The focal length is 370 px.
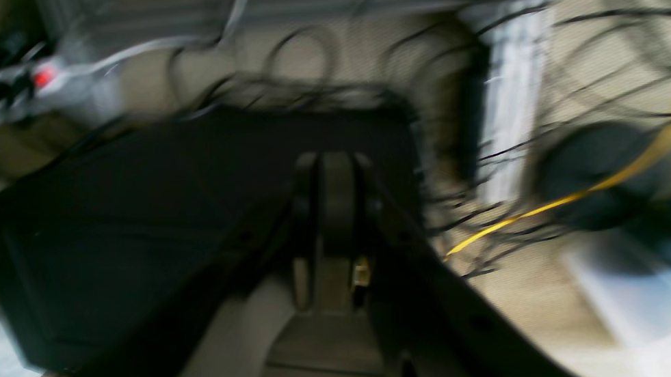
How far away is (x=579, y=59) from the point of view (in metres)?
0.643

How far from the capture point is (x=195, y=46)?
74.1 centimetres

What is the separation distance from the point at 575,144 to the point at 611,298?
0.302 meters

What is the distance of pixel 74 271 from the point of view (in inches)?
14.46

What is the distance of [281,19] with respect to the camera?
26.30 inches

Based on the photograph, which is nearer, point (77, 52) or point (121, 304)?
point (121, 304)

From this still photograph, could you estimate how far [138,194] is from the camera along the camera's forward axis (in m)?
0.371

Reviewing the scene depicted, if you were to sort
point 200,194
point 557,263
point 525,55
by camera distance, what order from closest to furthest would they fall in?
1. point 200,194
2. point 525,55
3. point 557,263

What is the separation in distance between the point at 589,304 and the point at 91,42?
3.915ft

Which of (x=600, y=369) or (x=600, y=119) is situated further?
(x=600, y=369)

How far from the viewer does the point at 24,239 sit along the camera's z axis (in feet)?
1.202

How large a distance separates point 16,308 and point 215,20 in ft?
1.778

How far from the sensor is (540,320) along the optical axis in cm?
86.7

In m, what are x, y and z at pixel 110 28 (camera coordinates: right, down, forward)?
(-0.435, -0.309, 0.717)

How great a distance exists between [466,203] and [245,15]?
0.559m

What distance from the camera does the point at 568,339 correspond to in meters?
0.871

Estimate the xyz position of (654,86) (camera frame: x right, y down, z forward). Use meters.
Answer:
(0.533, -0.171, 0.628)

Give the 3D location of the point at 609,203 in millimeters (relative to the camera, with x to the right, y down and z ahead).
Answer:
(532, 29, 724)

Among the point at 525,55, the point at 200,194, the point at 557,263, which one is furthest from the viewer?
the point at 557,263

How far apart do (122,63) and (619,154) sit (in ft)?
3.286

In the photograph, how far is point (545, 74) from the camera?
66.1cm

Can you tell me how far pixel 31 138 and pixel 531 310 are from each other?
114.8 centimetres
